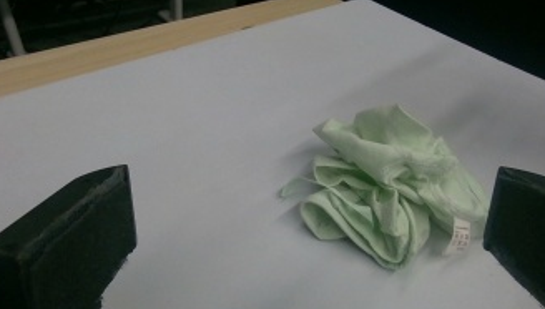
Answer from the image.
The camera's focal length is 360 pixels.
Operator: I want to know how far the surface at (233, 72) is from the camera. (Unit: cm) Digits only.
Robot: 39.4
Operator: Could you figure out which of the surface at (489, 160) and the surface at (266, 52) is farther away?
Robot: surface at (266, 52)
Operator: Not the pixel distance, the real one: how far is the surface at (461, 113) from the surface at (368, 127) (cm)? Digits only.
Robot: 20.9
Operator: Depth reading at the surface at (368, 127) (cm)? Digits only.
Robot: 25.8
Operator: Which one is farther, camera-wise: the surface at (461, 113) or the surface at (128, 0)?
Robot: surface at (128, 0)
